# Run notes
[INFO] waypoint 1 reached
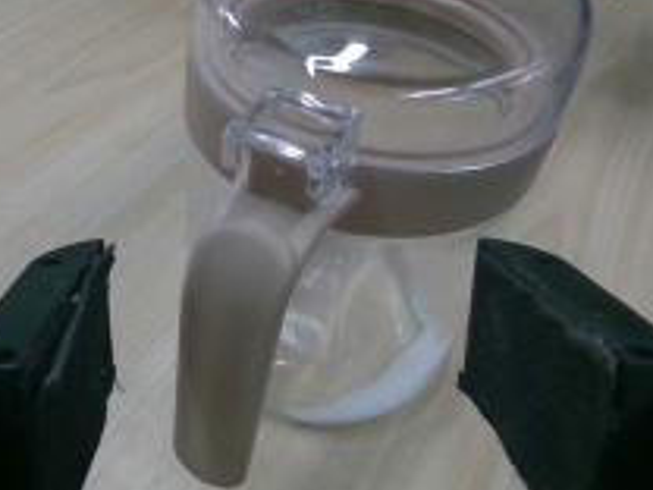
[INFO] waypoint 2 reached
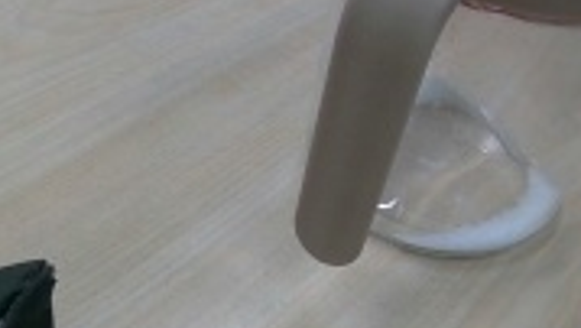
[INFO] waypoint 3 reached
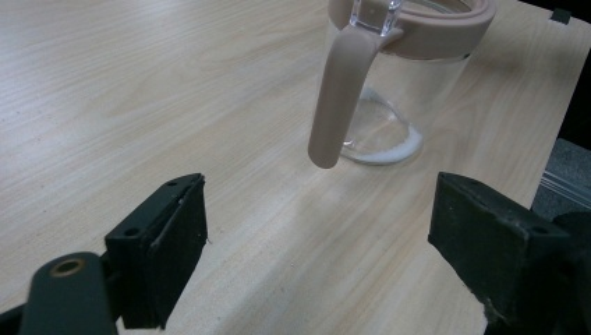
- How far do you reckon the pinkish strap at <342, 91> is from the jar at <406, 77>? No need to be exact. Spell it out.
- four centimetres
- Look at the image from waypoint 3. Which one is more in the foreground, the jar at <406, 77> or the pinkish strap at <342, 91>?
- the pinkish strap
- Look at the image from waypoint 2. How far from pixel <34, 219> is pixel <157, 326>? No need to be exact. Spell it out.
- five centimetres
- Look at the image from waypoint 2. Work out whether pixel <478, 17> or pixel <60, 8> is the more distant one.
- pixel <60, 8>
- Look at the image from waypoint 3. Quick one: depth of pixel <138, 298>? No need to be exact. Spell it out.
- seven centimetres
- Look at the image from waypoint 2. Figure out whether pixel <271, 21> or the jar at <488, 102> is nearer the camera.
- the jar at <488, 102>
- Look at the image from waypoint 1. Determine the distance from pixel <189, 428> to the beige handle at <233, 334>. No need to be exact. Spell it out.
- three centimetres
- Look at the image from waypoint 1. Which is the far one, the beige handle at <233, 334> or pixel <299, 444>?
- pixel <299, 444>
